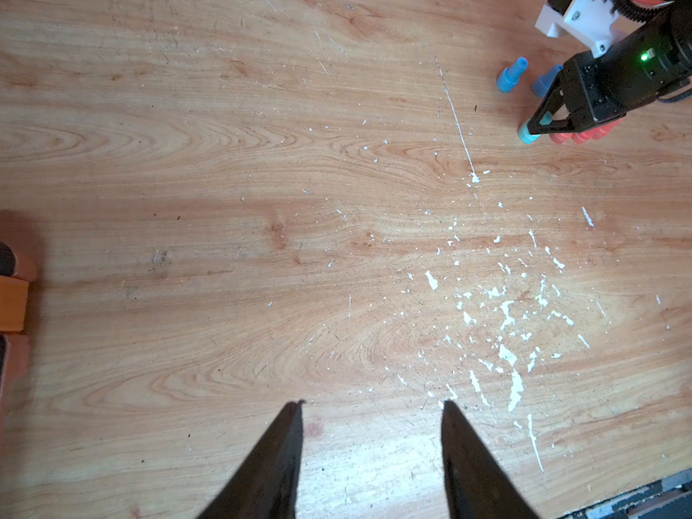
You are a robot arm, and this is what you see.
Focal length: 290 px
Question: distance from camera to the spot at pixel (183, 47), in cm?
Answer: 31.7 cm.

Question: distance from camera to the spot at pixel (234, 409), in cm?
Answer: 25.3 cm.

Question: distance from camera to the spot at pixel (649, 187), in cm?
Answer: 40.1 cm.

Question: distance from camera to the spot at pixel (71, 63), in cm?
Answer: 29.3 cm.

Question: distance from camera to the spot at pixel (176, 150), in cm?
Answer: 29.2 cm.

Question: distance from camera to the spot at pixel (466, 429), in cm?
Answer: 7.9 cm.

